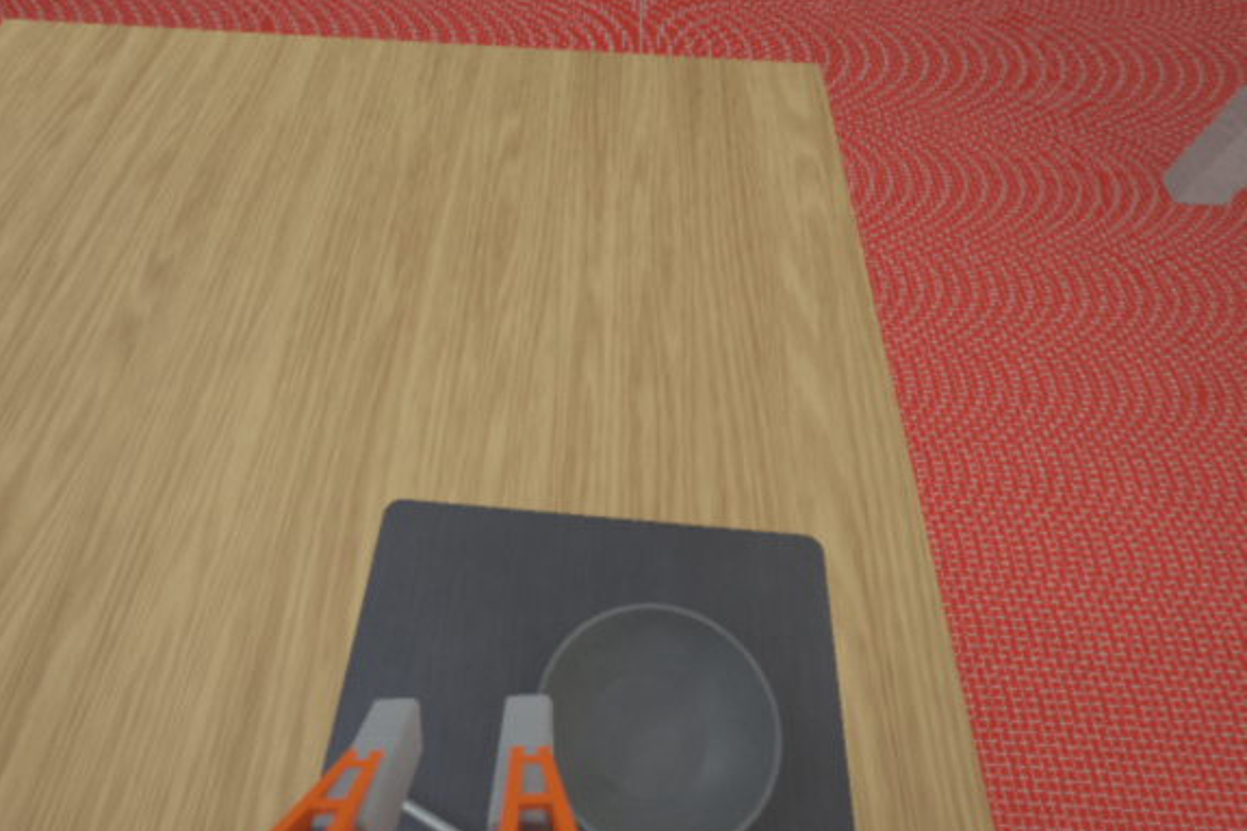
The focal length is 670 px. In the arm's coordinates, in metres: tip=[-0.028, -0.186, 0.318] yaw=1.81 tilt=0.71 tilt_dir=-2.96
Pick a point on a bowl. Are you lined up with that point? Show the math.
Bowl: at (662, 732)
Where the gripper would land, going straight down: (510, 813)
Error right in the image ≈ 0.086 m
Error up in the image ≈ 0.040 m
Image right, in the arm's axes = (cos(yaw), sin(yaw)) = (cos(1.81), sin(1.81)) = (-0.237, 0.972)
Image up, in the arm's axes = (-sin(yaw), cos(yaw)) = (-0.972, -0.237)
Move = error right × image right + error up × image up = 0.086 × (-0.237, 0.972) + 0.040 × (-0.972, -0.237) = (-0.059, 0.074) m
New position = tip + move = (-0.028, -0.186) + (-0.059, 0.074) = (-0.087, -0.112) m
Length of the move = √((-0.059)² + 0.074²) = 0.095 m
Lined up (within 0.02 m)? 0.095 ≥ 0.02, so no
